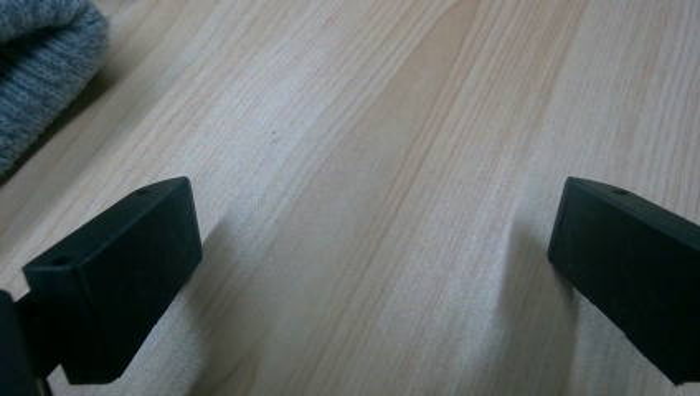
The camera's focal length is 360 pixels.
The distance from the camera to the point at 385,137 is 109 mm.
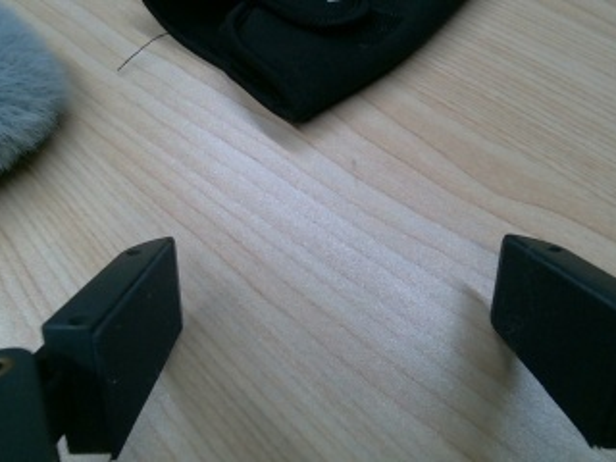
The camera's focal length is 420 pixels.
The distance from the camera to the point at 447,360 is 99 mm.
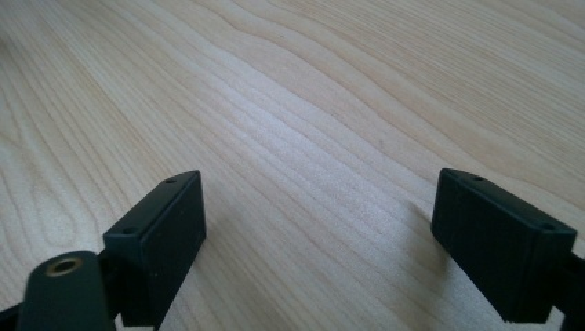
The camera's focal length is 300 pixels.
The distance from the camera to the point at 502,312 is 65 mm.
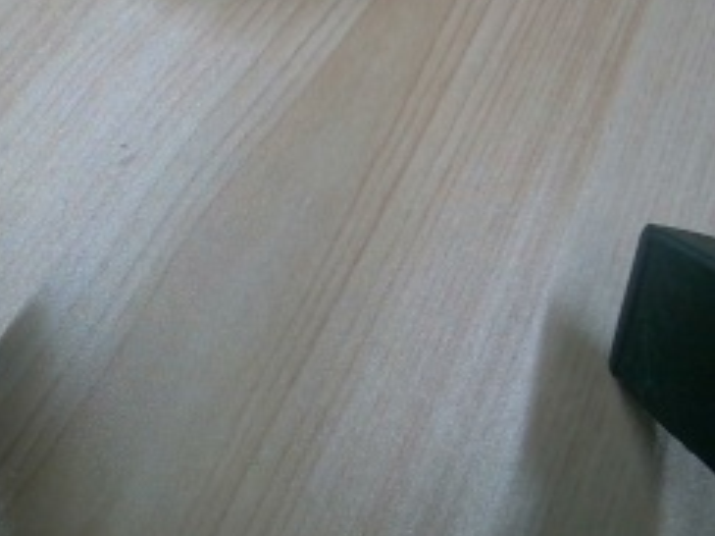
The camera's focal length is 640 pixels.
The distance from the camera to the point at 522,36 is 125 mm.
